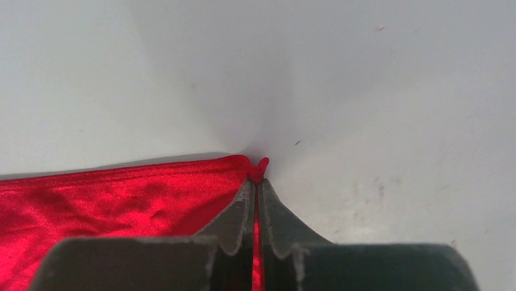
On which side, left or right, of the fingers is the red cloth at (158, 199)?

Should be left.

What's the range from the camera to the red cloth at (158, 199)?

That's 15.3 centimeters.

